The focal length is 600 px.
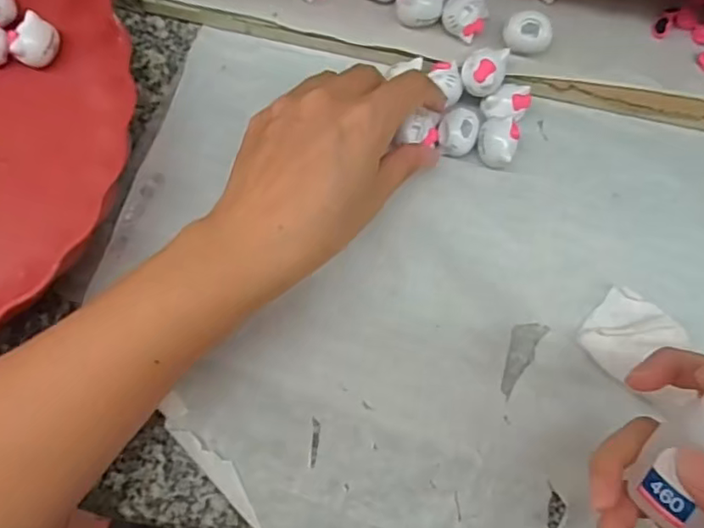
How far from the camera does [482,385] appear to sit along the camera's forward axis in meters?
0.290

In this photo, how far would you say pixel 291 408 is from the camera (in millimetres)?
292

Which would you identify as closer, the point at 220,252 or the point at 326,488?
the point at 220,252

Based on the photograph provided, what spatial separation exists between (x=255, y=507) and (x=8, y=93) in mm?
259

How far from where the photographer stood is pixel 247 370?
11.64 inches

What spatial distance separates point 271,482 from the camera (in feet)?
0.942

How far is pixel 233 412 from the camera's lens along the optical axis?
11.56 inches

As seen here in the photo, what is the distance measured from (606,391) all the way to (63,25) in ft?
1.147

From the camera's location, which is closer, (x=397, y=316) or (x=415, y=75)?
(x=415, y=75)

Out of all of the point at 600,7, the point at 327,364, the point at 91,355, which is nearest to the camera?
the point at 91,355

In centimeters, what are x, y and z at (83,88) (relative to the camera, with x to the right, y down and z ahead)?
(-14.9, -9.8, 34.1)

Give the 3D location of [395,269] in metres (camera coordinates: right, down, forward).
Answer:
(0.023, 0.003, 0.307)

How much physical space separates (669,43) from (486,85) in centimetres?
11.3

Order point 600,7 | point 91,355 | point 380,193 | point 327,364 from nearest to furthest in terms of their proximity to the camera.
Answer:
point 91,355
point 380,193
point 327,364
point 600,7

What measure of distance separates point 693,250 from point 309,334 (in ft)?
0.667

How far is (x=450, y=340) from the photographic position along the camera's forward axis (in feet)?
0.969

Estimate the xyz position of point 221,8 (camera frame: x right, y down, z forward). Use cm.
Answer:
(-7.2, -14.1, 33.3)

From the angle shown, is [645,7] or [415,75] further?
[645,7]

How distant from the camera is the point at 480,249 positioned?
308 millimetres

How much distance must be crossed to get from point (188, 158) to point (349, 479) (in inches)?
7.31

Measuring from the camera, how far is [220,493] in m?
0.288

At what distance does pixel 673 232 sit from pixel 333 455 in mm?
209

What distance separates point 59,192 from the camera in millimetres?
333
